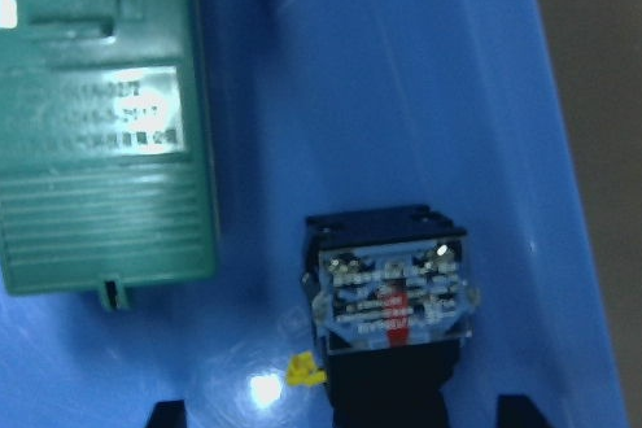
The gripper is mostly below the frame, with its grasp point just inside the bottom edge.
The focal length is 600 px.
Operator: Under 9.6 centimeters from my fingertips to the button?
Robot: yep
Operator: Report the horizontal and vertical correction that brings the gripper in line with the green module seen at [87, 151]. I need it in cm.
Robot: Centering the claw on the green module means moving it 5.1 centimeters to the left and 7.2 centimeters up.
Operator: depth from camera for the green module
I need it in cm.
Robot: The estimated depth of the green module from the camera is 11.5 centimeters.
